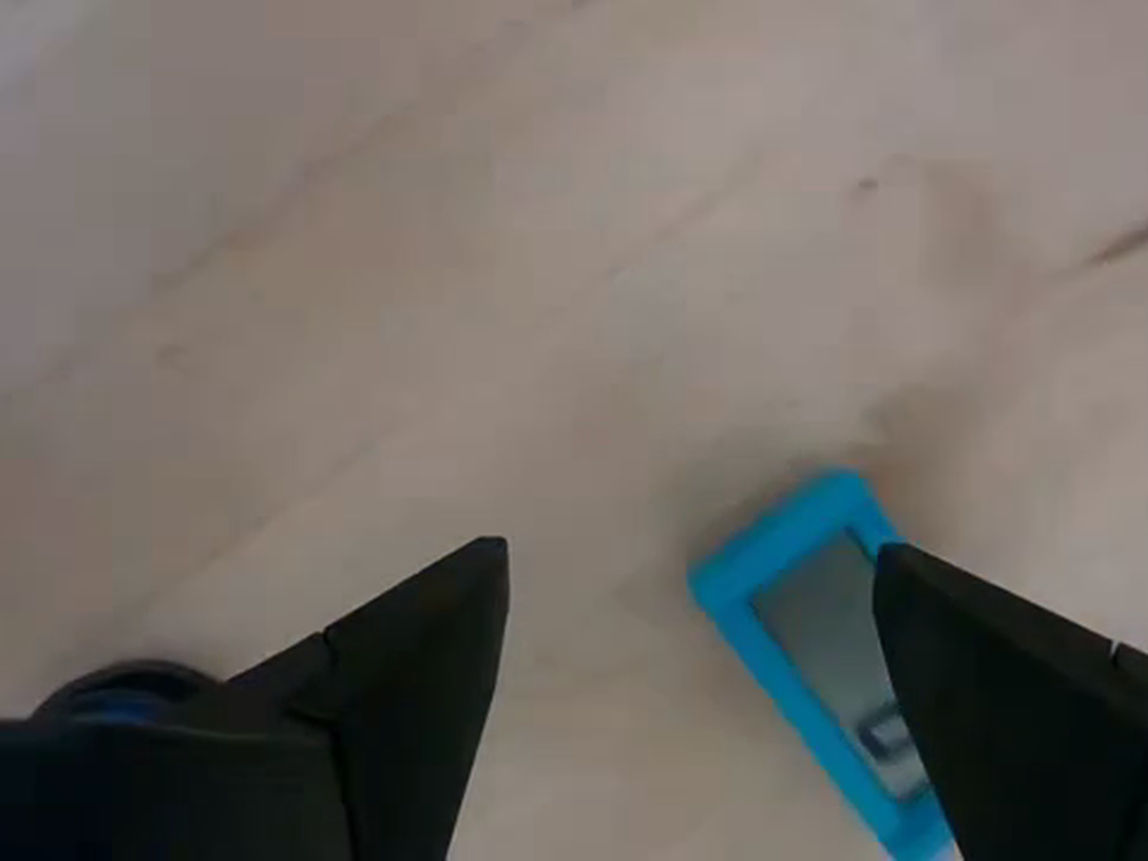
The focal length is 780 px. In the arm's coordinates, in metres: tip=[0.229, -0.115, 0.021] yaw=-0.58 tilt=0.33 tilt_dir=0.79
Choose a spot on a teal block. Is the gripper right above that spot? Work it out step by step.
Teal block: at (826, 651)
Going straight down, the gripper lands at: (661, 538)
Gap right in the picture ≈ 0.027 m
Gap up in the picture ≈ -0.017 m
Picture right, in the arm's axes = (cos(yaw), sin(yaw)) = (cos(-0.58), sin(-0.58)) = (0.836, -0.548)
Picture up, in the arm's axes = (-sin(yaw), cos(yaw)) = (0.548, 0.836)
Move = gap right · picture right + gap up · picture up = 0.027 · (0.836, -0.548) + (-0.017) · (0.548, 0.836) = (0.013, -0.029) m
New position = tip + move = (0.229, -0.115) + (0.013, -0.029) = (0.242, -0.144) m
Distance to move = √(0.013² + (-0.029)²) = 0.032 m
Lined up (within 0.02 m)? 0.032 ≥ 0.02, so no
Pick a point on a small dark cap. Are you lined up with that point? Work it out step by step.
Small dark cap: at (118, 697)
Going straight down, the gripper lands at: (661, 538)
Gap right in the picture ≈ -0.097 m
Gap up in the picture ≈ -0.027 m
Picture right, in the arm's axes = (cos(yaw), sin(yaw)) = (cos(-0.58), sin(-0.58)) = (0.836, -0.548)
Picture up, in the arm's axes = (-sin(yaw), cos(yaw)) = (0.548, 0.836)
Move = gap right · picture right + gap up · picture up = -0.097 · (0.836, -0.548) + (-0.027) · (0.548, 0.836) = (-0.096, 0.031) m
New position = tip + move = (0.229, -0.115) + (-0.096, 0.031) = (0.133, -0.084) m
Distance to move = √((-0.096)² + 0.031²) = 0.101 m
Lined up (within 0.02 m)? 0.101 ≥ 0.02, so no
